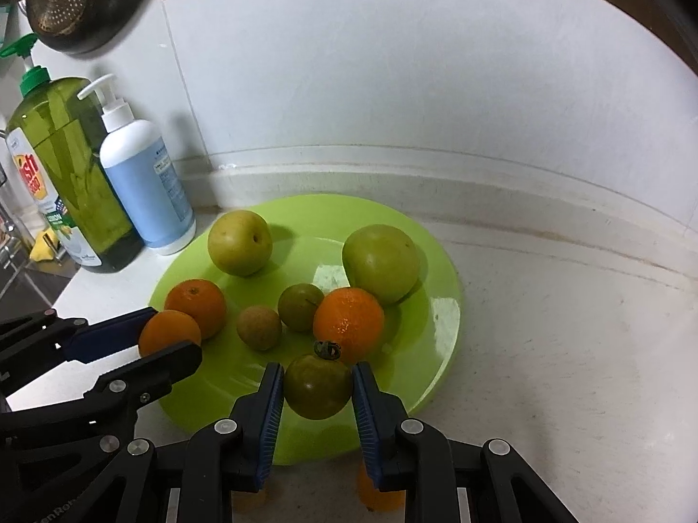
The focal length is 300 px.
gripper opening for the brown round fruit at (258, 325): 3 cm
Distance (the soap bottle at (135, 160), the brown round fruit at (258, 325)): 17 cm
